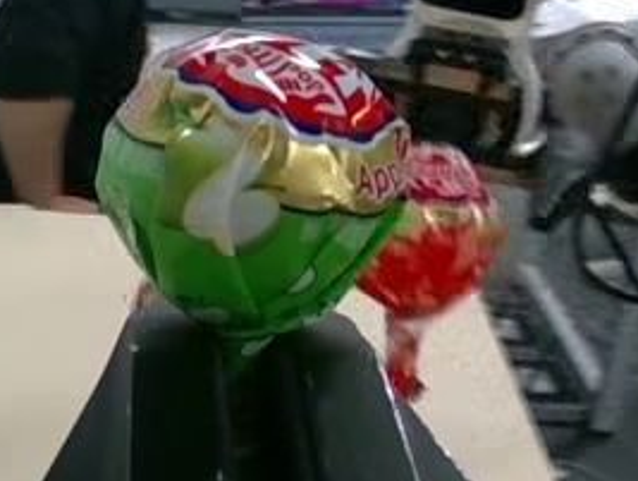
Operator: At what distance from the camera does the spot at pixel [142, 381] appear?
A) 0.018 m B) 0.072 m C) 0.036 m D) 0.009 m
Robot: B
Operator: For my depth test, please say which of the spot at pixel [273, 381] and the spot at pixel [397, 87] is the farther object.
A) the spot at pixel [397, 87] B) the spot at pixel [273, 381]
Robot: A
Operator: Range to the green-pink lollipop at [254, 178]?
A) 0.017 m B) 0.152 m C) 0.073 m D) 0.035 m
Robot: C
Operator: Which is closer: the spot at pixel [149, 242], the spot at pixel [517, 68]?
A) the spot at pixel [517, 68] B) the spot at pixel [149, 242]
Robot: B
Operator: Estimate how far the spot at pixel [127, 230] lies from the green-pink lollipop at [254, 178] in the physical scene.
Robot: 0.013 m.
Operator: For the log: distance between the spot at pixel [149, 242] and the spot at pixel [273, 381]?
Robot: 0.015 m.
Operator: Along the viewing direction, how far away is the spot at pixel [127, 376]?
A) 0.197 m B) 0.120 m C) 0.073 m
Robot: C
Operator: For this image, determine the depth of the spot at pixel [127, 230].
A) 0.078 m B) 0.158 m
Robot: A
